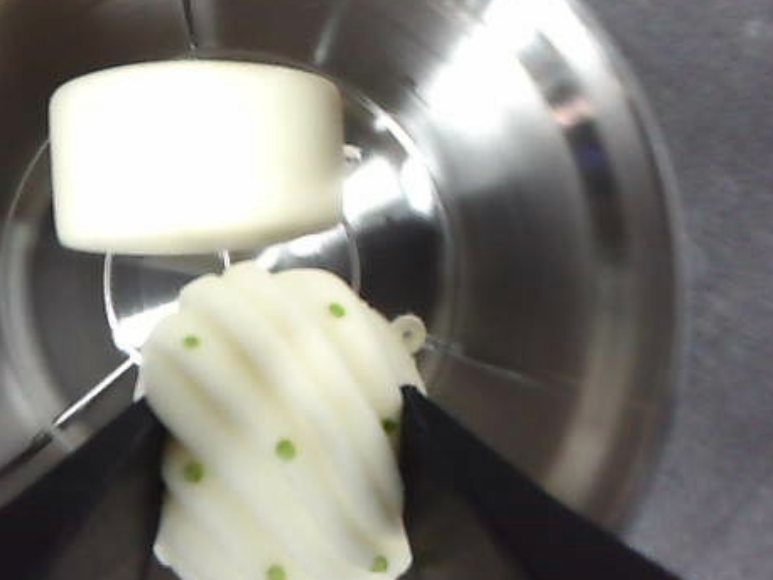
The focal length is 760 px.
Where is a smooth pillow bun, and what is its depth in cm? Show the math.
Location: (194, 154)
Edges: (193, 58), (203, 253)
Apparent size = √((203 - 193)² + (253 - 58)²) = 195 px
True size ≈ 3.5 cm
Depth = focal length × true size / apparent size = 760 × 3.5 / 195 = 13.6 cm
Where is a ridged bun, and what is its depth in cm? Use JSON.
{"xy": [281, 462], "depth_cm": 10.7}
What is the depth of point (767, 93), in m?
0.29
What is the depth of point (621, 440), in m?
0.13
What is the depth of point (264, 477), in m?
0.11
